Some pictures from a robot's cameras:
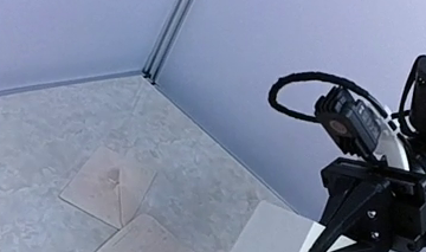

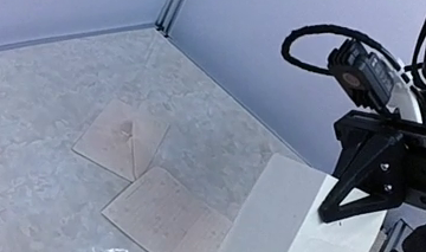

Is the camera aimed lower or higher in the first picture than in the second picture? higher
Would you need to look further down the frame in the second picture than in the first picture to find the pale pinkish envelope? no
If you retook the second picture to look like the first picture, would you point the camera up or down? up
